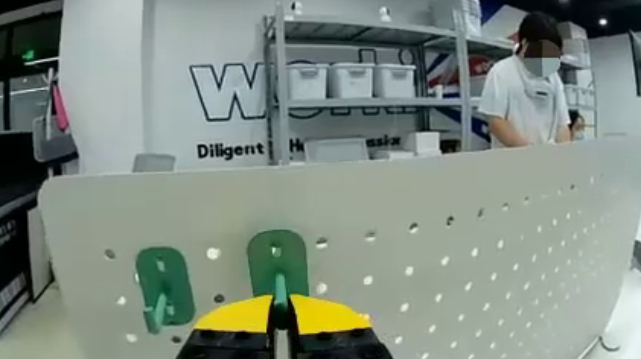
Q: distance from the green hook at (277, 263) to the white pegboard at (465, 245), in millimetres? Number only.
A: 121
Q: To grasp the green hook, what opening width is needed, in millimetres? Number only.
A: 23
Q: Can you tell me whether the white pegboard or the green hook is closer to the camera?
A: green hook
